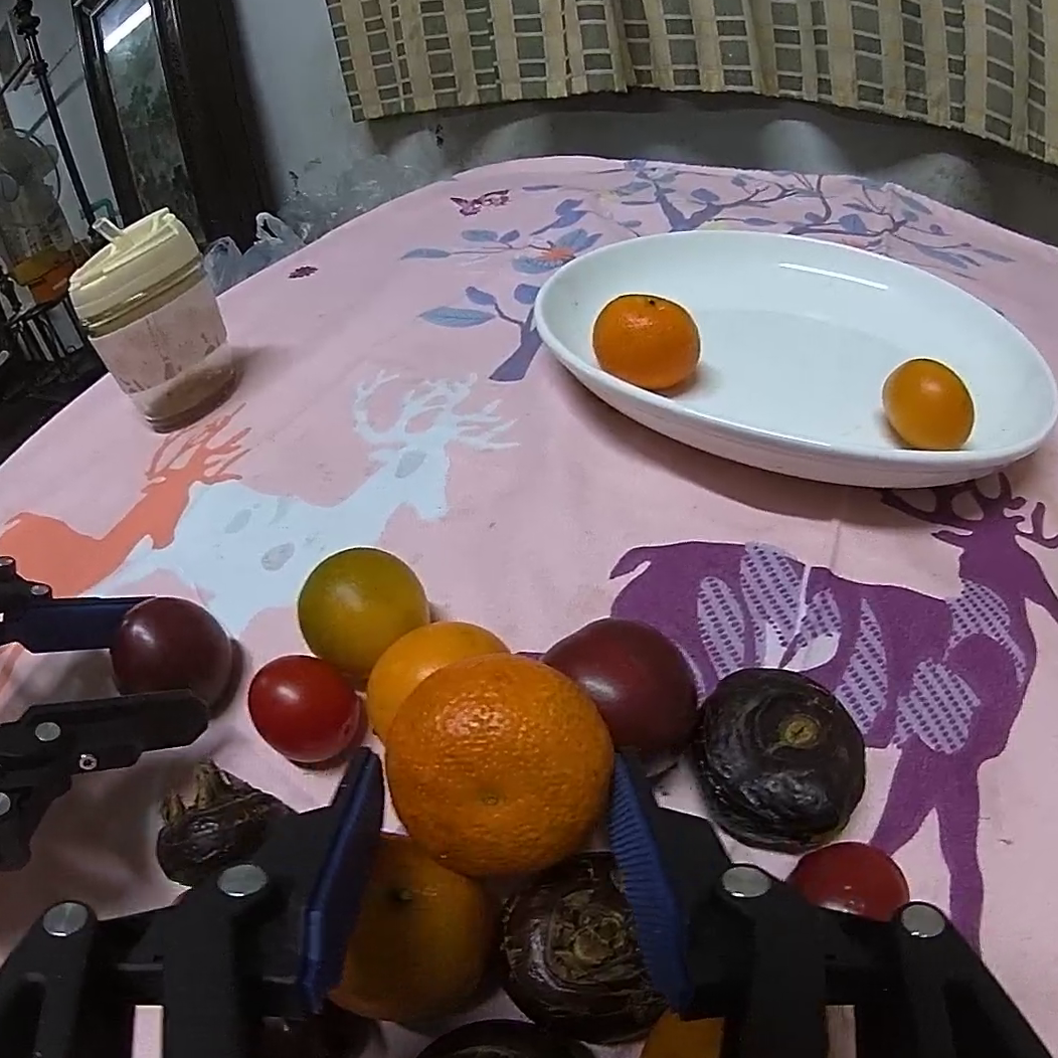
- After a 90-degree counterclockwise rotation of the image, is the large orange @ column 498, row 762 positioned above or below the plum?
= above
- If the plum were nudged slightly to the right from the camera's view, would the plum and the large orange @ column 498, row 762 end up further apart or closer together?
= closer together
